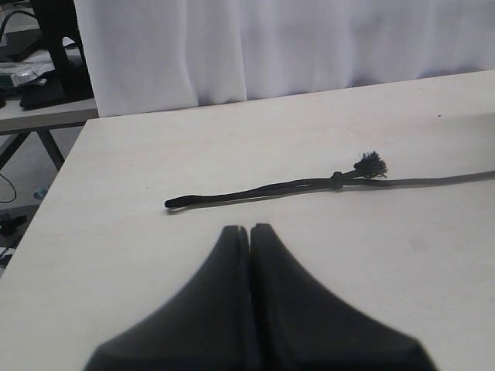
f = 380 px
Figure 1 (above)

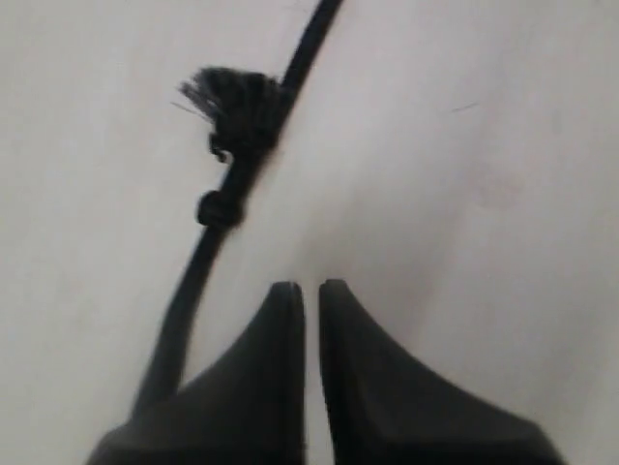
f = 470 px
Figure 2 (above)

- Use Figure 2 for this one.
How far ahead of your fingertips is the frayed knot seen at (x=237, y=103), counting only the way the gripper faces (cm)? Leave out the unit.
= 10.7
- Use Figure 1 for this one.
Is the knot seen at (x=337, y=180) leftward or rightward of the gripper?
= right
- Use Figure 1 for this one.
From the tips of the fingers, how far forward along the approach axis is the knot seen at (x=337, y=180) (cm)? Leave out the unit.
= 31.9
